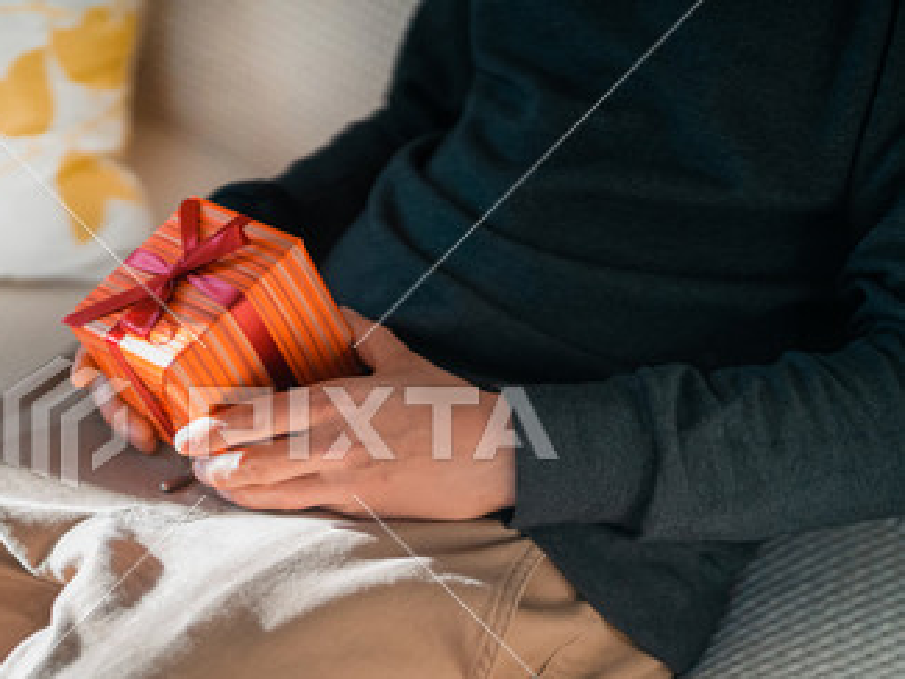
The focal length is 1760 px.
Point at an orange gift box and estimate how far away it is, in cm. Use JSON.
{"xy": [213, 318], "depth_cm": 92.0}
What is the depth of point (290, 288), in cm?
94.3
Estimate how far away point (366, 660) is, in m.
0.849
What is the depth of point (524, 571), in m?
0.903
